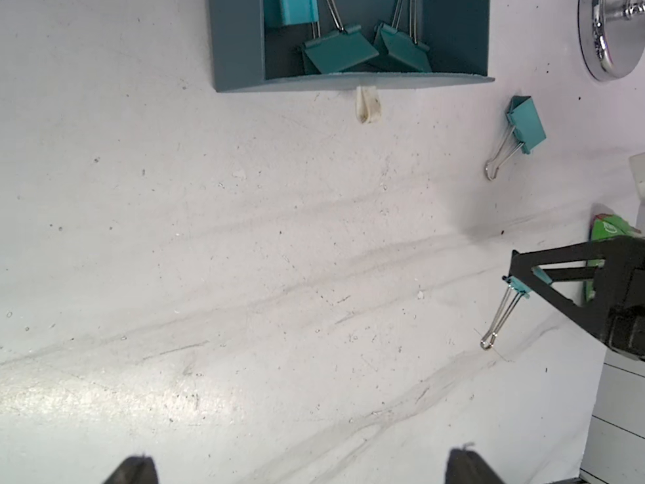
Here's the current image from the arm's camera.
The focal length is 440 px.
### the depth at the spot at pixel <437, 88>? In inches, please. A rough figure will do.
15 inches

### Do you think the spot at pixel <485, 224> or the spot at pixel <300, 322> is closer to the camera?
the spot at pixel <300, 322>

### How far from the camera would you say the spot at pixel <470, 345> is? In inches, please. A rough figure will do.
19 inches

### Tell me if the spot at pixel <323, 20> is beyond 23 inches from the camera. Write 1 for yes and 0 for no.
0

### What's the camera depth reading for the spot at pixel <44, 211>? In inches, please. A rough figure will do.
8 inches

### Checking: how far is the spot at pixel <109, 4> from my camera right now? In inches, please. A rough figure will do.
8 inches

